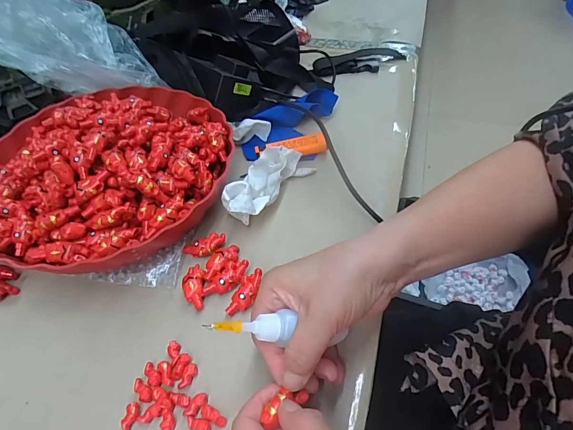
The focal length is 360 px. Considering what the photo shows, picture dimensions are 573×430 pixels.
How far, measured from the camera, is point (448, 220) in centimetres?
25.6

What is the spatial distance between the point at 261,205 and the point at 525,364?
23.2 centimetres

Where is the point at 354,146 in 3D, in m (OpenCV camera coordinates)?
(0.081, -0.082, 0.428)

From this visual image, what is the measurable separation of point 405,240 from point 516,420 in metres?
0.120

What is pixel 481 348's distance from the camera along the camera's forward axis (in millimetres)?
350

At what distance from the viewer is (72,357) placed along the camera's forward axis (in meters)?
0.278

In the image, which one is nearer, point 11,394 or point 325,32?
point 11,394

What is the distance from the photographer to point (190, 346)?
0.275 metres

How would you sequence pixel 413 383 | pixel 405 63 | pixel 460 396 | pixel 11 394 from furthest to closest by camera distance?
1. pixel 405 63
2. pixel 413 383
3. pixel 460 396
4. pixel 11 394

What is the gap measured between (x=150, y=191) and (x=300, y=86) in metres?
0.284

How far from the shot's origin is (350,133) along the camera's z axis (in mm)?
437

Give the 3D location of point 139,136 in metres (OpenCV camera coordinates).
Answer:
(-0.132, -0.071, 0.321)

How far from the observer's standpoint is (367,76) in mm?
514

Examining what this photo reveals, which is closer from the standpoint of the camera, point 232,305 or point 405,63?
point 232,305

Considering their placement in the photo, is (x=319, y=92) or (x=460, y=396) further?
(x=319, y=92)

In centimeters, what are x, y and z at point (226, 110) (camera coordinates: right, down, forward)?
(-7.2, -12.5, 42.7)

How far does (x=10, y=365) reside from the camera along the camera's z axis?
0.911ft

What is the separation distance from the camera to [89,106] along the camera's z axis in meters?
0.367

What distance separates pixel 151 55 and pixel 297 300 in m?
0.380

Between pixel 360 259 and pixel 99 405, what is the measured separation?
0.212m

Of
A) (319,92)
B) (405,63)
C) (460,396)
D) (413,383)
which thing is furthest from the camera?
(405,63)

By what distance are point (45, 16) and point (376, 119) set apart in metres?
0.388

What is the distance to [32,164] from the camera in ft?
1.028
